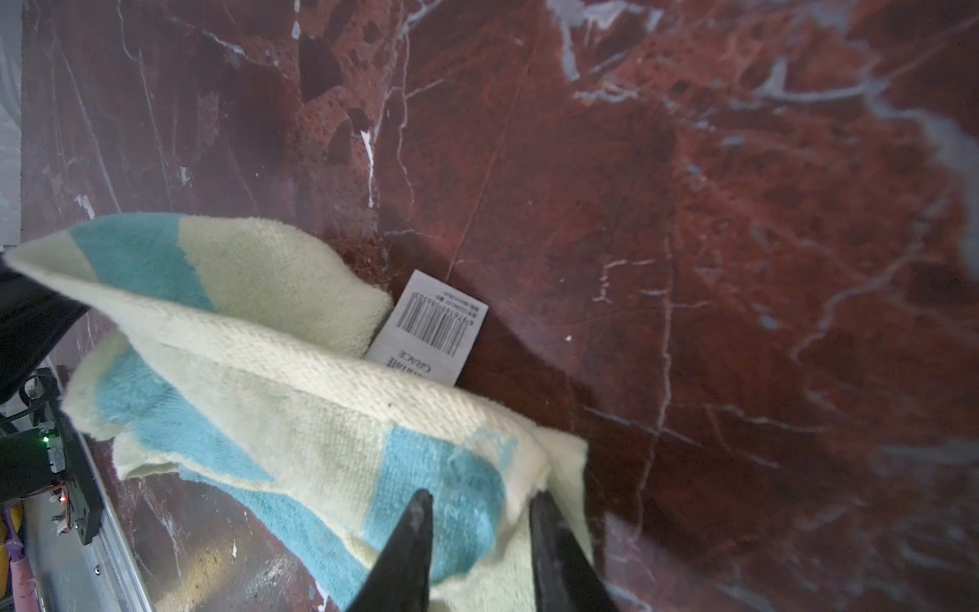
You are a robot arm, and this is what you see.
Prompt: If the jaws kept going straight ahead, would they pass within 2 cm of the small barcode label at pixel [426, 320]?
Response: No.

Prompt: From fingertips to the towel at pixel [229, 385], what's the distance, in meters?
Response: Around 0.083 m.

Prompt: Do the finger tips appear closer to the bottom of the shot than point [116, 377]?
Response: Yes.

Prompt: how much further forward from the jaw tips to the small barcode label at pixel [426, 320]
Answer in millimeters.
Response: Around 43 mm.

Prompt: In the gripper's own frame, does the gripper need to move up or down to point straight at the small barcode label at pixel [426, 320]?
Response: Up.

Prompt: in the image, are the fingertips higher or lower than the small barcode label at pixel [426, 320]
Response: Lower.

